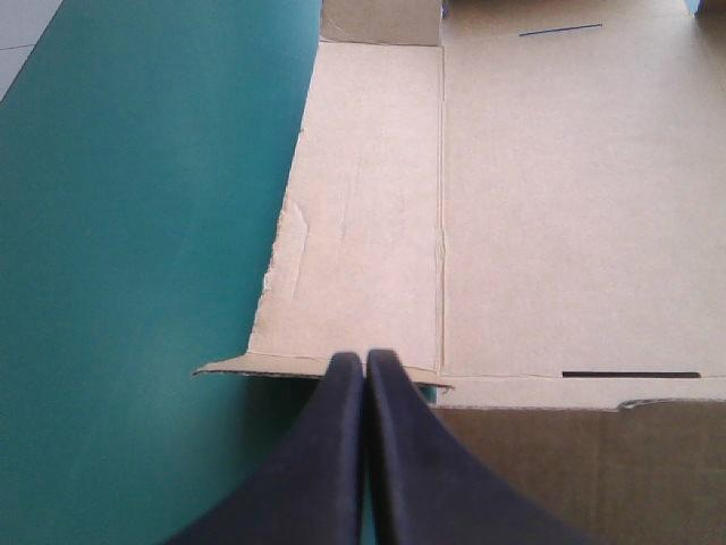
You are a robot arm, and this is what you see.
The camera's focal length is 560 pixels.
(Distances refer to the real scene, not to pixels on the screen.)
What's the length of the vector from the spot at (162, 489) to the spot at (98, 57)? Answer: Around 16.9 inches
From where this photo was taken, how far away is the spot at (196, 380)? Answer: Around 11.6 inches
Can you tell how far the spot at (59, 376) is from the camera? Answer: Around 12.0 inches
